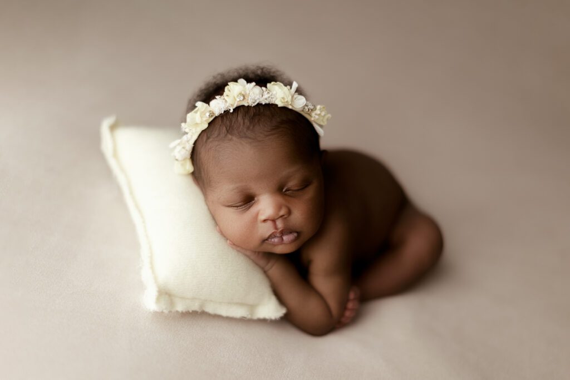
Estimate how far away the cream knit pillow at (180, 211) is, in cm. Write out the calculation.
Edge pixels: (107, 117), (229, 317)
Real span ≈ 18.1 cm
Span in pixels = √((229 - 107)² + (317 - 117)²) = 234 px
Focal length ≈ 790 px
Depth = focal length × real span / span in pixels = 790 × 18.1 / 234 = 61.1 cm
